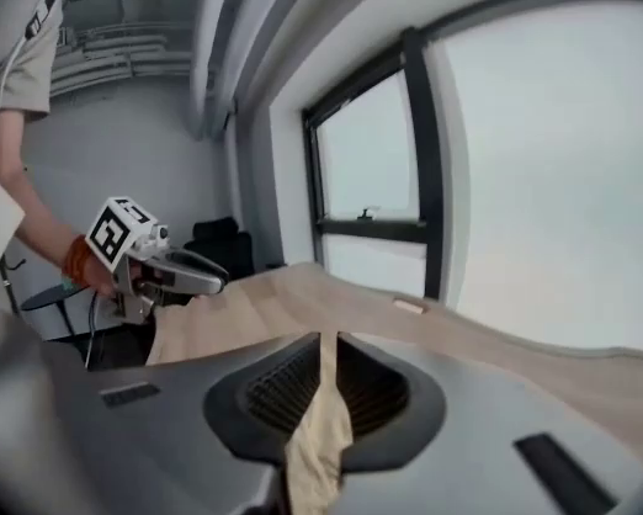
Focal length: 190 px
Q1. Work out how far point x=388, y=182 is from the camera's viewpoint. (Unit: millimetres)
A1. 890 millimetres

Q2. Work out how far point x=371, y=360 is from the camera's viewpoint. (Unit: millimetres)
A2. 79 millimetres

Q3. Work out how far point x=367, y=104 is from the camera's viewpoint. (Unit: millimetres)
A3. 798 millimetres

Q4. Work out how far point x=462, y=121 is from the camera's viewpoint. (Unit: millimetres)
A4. 505 millimetres

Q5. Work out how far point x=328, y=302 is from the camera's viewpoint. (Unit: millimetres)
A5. 600 millimetres

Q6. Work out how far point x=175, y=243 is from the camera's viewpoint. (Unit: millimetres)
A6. 1768 millimetres

